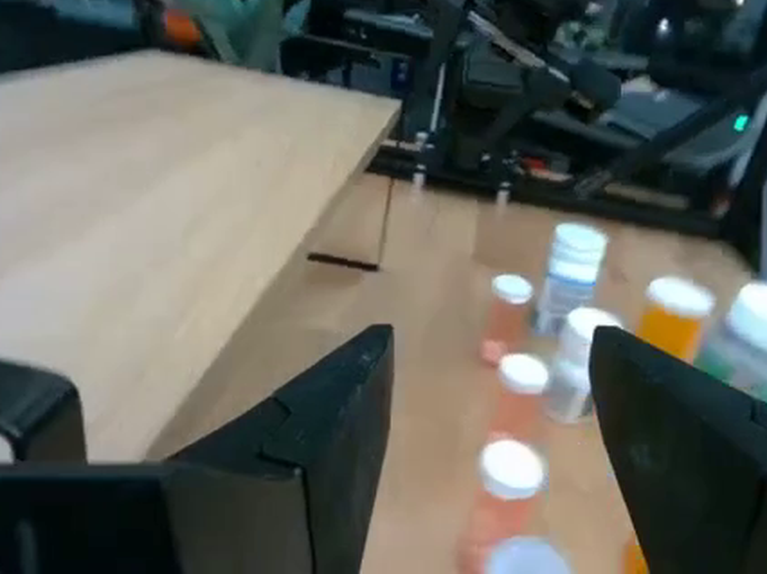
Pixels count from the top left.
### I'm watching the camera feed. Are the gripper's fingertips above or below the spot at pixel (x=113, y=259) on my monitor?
below

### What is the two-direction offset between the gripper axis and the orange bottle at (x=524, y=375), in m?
0.035 m right, 0.110 m down

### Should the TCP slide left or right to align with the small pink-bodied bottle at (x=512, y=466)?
right

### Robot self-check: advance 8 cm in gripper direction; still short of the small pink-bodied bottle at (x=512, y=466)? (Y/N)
Y

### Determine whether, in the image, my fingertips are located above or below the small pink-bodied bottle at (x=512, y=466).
above

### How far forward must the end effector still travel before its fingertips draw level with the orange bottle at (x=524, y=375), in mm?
roughly 175 mm

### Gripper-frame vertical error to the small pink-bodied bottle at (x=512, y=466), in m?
0.113 m down

